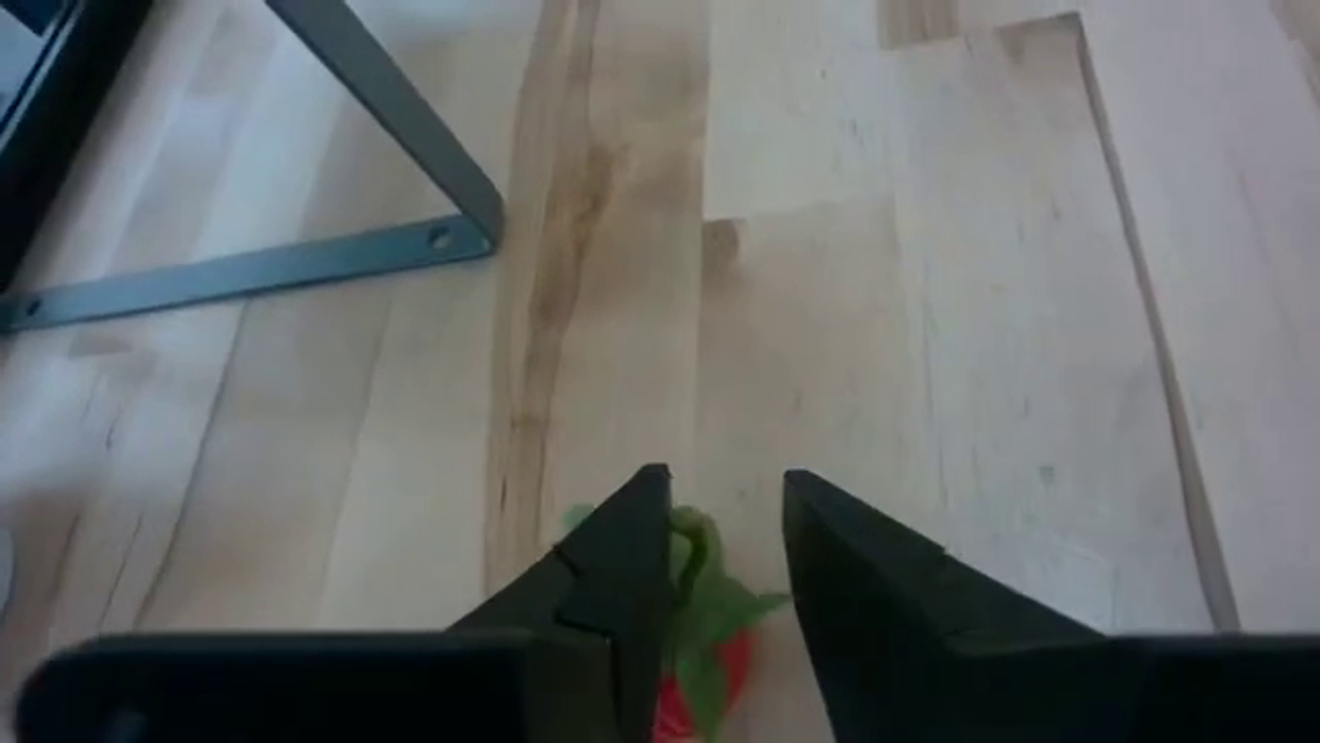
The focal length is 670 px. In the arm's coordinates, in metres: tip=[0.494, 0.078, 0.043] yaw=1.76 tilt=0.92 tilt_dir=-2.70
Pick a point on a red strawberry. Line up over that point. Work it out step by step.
Red strawberry: at (702, 671)
Where the gripper would land: (756, 532)
Error right in the picture ≈ -0.011 m
Error up in the picture ≈ -0.024 m
Picture right, in the arm's axes = (cos(yaw), sin(yaw)) = (cos(1.76), sin(1.76)) = (-0.188, 0.982)
Picture up, in the arm's axes = (-sin(yaw), cos(yaw)) = (-0.982, -0.188)
Move = error right × picture right + error up × picture up = -0.011 × (-0.188, 0.982) + (-0.024) × (-0.982, -0.188) = (0.026, -0.006) m
Target = tip + move = (0.494, 0.078) + (0.026, -0.006) = (0.520, 0.072) m
Length of the move = √(0.026² + (-0.006)²) = 0.027 m
Lined up before the move (within 0.02 m)? 0.027 ≥ 0.02, so no
